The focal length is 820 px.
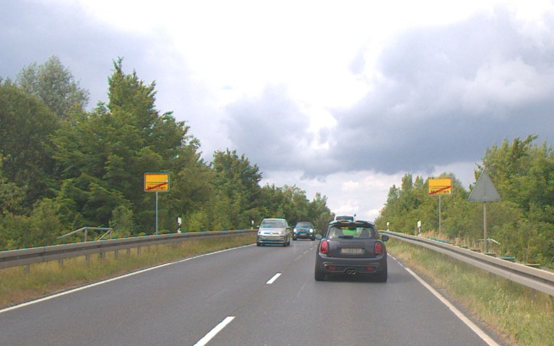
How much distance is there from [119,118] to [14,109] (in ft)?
16.3

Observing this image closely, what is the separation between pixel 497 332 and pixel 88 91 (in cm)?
4805

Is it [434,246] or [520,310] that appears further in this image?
[434,246]

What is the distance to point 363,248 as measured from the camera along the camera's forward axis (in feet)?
61.7

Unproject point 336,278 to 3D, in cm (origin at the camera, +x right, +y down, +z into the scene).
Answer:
(144, 246, 1991)

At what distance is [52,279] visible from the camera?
1711 centimetres

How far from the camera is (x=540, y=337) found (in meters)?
9.50

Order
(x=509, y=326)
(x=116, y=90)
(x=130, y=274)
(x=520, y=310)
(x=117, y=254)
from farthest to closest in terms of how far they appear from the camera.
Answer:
(x=116, y=90), (x=117, y=254), (x=130, y=274), (x=520, y=310), (x=509, y=326)

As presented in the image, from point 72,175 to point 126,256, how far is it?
1552cm

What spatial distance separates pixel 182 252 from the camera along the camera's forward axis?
1169 inches

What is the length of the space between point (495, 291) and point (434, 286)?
354cm

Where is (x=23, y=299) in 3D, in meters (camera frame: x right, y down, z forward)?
(-4.38, 2.09, 14.71)

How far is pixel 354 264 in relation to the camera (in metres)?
18.6

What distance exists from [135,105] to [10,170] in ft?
26.5

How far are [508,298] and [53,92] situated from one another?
45668 mm

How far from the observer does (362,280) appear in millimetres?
19429

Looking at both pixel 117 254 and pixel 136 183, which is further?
pixel 136 183

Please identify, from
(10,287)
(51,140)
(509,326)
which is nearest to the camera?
(509,326)

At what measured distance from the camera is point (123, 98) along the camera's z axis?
40.6 meters

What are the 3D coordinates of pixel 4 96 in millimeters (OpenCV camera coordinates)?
(-13303, -3559, 42318)

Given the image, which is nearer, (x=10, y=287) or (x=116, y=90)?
(x=10, y=287)

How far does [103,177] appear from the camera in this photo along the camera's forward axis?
4159 cm

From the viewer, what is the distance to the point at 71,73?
55893 millimetres
